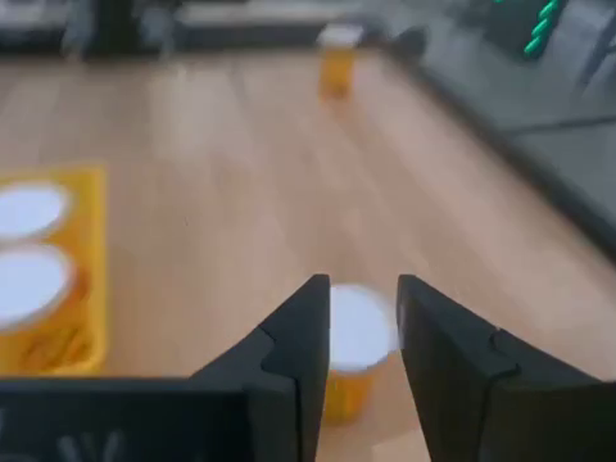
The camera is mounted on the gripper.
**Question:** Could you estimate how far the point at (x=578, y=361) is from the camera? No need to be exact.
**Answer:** 254 millimetres

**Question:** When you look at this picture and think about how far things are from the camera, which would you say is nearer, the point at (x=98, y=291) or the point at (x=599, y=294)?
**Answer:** The point at (x=98, y=291)

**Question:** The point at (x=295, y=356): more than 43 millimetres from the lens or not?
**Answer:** Yes

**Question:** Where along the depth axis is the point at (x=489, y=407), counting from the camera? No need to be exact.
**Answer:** 58 millimetres

